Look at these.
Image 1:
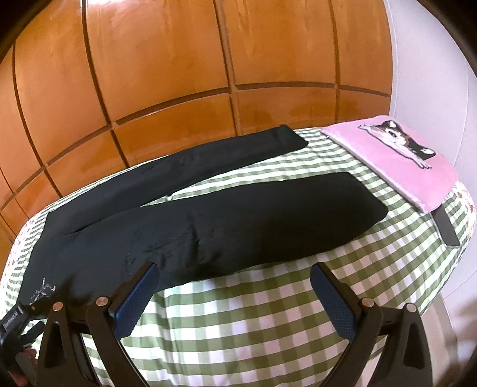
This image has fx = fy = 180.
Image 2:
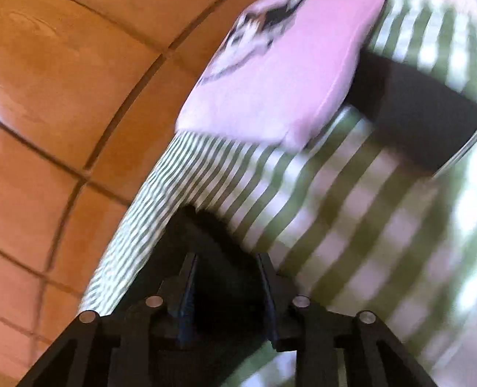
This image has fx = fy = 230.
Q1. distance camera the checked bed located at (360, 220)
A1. 0.113 m

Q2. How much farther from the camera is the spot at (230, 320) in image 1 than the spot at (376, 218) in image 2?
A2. 0.065 m

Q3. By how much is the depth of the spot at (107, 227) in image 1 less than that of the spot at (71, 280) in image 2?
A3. 0.252 m

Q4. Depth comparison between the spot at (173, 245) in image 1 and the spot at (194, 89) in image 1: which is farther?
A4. the spot at (194, 89) in image 1

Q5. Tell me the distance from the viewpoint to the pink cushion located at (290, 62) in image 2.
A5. 0.185 m

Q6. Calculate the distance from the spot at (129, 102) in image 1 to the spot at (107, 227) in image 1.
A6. 0.349 m

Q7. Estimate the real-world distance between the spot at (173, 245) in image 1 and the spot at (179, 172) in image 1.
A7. 0.188 m

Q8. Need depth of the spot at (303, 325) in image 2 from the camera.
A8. 0.069 m

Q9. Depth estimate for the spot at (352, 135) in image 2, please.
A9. 0.143 m

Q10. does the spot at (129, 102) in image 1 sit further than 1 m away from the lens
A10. no

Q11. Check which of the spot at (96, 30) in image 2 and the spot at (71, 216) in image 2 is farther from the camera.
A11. the spot at (71, 216) in image 2

